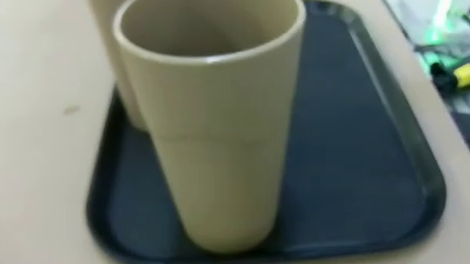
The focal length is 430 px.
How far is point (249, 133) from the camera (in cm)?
18.8
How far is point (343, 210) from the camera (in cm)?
29.3
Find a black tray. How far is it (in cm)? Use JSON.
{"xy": [363, 190], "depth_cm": 30.5}
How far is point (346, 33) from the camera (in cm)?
45.1
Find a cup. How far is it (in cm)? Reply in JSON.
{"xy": [211, 43], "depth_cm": 23.4}
